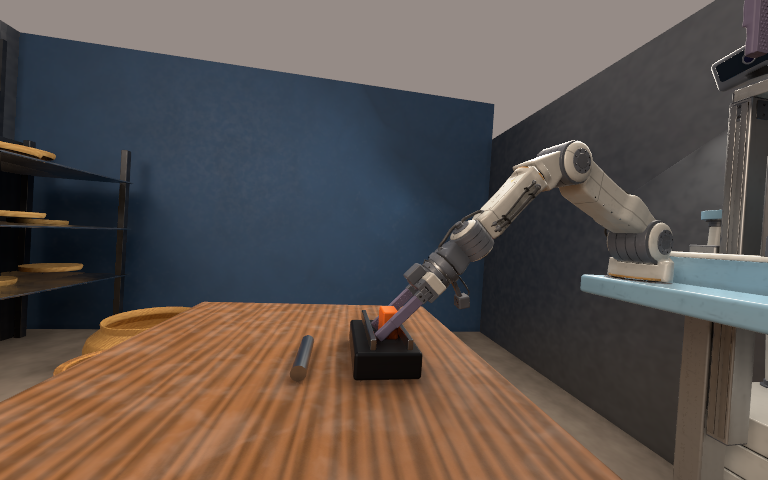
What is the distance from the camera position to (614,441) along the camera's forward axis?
146.9 cm

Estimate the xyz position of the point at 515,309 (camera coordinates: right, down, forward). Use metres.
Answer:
(1.218, 0.644, 2.554)

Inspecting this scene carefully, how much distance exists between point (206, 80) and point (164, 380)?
3.161m

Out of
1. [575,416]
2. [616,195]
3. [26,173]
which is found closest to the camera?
[616,195]

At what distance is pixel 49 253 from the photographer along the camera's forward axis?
2.471m

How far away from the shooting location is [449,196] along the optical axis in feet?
10.063

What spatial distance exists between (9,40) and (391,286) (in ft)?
13.047

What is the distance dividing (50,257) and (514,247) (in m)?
4.236

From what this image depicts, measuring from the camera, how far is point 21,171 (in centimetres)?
208.8

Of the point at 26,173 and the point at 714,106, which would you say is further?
the point at 26,173

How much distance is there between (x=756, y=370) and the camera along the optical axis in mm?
1086

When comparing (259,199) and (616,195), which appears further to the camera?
(259,199)

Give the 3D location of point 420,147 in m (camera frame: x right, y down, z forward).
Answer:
(0.398, -1.007, 3.003)

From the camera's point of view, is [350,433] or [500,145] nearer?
[350,433]

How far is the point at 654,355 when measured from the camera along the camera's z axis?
143.2cm

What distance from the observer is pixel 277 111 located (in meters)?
2.760

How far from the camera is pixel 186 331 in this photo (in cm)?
59.4

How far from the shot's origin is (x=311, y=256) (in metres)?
2.839

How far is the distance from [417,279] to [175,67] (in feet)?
11.087

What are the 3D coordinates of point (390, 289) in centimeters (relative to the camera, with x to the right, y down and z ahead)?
(7.0, 53.5, 297.9)

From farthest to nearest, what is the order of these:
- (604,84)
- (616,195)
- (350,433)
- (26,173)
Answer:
(26,173)
(604,84)
(616,195)
(350,433)

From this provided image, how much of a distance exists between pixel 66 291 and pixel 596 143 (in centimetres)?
448.0

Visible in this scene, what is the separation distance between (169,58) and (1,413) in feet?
11.047
